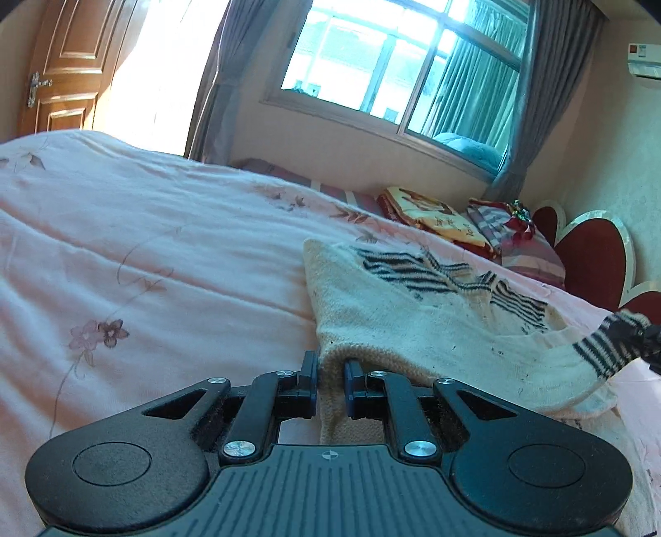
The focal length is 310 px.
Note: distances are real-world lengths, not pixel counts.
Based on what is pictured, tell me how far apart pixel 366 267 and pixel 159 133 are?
2285 mm

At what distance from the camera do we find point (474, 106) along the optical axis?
257.0 centimetres

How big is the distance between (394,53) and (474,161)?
0.88 meters

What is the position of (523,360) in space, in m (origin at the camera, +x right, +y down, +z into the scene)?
(0.175, 0.066, 0.235)

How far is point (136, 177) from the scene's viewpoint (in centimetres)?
31.9

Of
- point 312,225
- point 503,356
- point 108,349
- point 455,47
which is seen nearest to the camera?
point 108,349

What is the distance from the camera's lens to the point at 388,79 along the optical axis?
1.58m

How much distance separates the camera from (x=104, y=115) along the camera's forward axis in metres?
1.40

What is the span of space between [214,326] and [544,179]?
231.5 centimetres

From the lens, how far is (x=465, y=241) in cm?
127.2

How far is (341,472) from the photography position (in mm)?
56

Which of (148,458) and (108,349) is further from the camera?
(108,349)

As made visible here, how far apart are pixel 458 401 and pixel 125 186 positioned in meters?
0.38

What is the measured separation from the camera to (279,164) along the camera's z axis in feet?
5.48

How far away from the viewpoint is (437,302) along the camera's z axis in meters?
0.30

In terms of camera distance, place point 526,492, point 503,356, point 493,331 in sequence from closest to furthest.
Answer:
point 526,492 → point 503,356 → point 493,331

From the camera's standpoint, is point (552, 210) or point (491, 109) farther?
point (491, 109)

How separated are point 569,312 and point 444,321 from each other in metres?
0.43

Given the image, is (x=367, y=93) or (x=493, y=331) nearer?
(x=493, y=331)

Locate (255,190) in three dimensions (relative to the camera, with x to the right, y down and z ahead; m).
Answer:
(-0.103, -0.133, 0.400)

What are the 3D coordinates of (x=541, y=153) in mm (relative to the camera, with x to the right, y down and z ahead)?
(1441, -914, 1593)

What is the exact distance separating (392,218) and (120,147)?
121.8 centimetres

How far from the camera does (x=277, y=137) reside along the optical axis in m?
1.60
